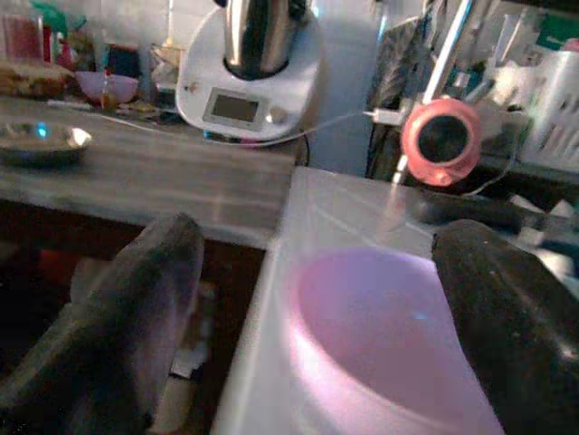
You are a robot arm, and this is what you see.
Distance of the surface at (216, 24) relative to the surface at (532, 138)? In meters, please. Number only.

0.659

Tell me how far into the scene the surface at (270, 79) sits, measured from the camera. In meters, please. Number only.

0.745

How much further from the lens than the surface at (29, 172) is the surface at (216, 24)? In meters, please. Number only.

0.345

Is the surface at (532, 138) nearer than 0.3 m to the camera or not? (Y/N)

N

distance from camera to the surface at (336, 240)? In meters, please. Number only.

0.397

